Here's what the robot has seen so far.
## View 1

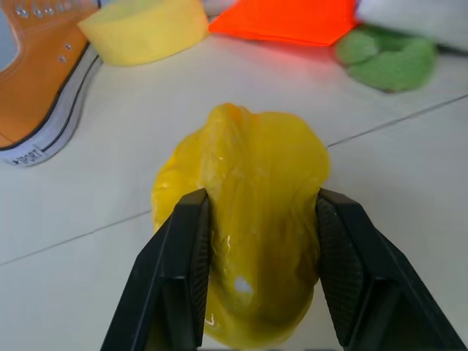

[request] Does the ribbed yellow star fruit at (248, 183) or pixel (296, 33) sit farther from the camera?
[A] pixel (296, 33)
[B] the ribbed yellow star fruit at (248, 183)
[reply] A
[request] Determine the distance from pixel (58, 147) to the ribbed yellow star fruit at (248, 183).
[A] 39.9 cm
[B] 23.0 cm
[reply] B
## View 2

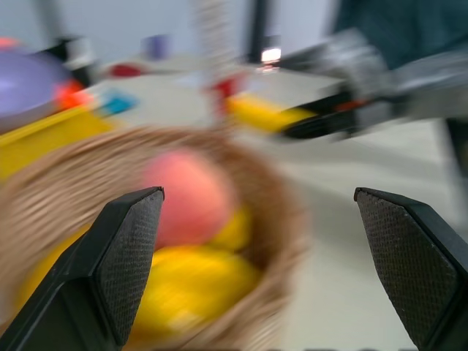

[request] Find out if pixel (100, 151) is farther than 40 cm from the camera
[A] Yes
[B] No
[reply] B
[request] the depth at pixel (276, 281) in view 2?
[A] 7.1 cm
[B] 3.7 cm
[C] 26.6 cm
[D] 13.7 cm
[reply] D
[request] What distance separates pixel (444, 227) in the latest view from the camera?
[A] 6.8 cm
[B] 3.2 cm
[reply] A
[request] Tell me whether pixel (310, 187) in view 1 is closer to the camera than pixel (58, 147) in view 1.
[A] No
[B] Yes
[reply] B
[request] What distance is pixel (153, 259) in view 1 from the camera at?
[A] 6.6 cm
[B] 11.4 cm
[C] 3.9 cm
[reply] A
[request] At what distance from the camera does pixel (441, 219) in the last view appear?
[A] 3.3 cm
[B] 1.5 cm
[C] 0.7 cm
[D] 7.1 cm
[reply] D
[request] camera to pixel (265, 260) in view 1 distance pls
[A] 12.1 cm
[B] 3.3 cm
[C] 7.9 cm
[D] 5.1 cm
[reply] C
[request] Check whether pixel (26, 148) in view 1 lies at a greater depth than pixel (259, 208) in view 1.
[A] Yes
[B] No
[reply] A
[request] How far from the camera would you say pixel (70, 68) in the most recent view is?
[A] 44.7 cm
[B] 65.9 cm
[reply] A
